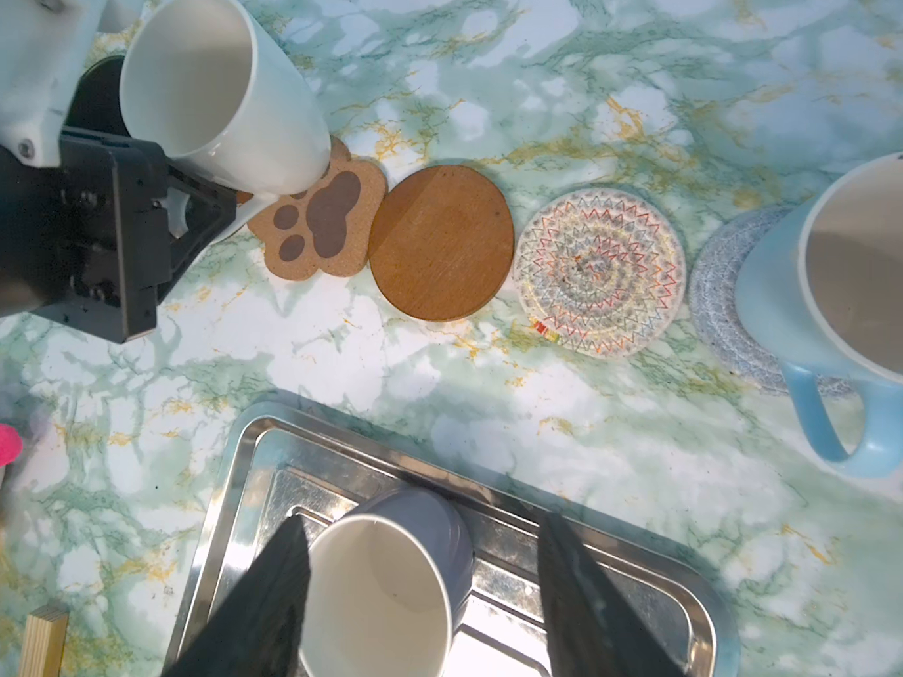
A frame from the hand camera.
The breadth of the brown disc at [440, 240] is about 108 mm.
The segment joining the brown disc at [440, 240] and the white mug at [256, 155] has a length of 142 mm.
